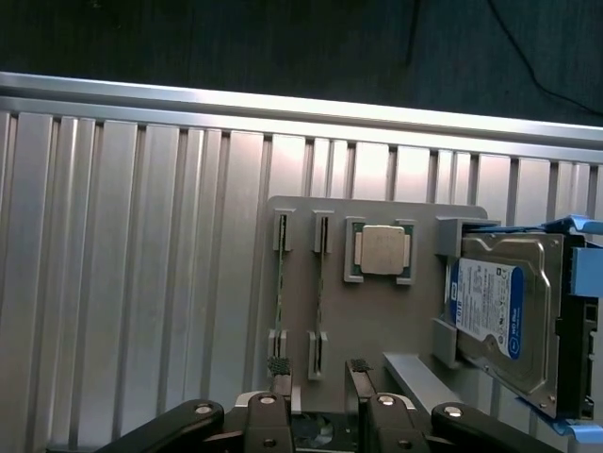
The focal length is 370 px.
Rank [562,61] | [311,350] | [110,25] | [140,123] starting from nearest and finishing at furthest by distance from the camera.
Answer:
1. [311,350]
2. [140,123]
3. [110,25]
4. [562,61]

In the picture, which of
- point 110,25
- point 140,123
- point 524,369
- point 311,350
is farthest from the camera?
point 110,25

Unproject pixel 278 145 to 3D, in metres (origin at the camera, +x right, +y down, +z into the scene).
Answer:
(-0.021, -0.080, 0.350)

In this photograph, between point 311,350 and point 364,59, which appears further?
point 364,59

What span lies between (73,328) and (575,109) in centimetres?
154.9

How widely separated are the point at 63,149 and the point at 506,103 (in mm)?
1327

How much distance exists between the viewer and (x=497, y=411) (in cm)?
35.5

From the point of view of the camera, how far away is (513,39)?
124.6 centimetres

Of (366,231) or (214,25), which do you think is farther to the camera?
(214,25)

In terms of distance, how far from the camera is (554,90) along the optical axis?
1250 millimetres

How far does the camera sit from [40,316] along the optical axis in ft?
1.118

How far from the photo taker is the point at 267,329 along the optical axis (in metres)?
0.343

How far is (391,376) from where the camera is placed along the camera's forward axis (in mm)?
341

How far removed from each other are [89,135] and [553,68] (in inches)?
57.94

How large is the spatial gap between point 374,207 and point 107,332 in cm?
27.4

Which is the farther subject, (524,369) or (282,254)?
(282,254)

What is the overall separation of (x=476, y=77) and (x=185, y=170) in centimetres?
121.5

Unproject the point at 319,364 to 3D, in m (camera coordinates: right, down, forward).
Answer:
(0.017, 0.117, 0.324)

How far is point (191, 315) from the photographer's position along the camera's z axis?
344 millimetres

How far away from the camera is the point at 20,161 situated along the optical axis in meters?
0.343

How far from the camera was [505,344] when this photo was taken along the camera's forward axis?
0.796 feet

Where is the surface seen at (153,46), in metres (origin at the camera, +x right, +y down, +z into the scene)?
(-0.474, -0.591, 1.182)

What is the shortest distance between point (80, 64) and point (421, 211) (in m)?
1.268
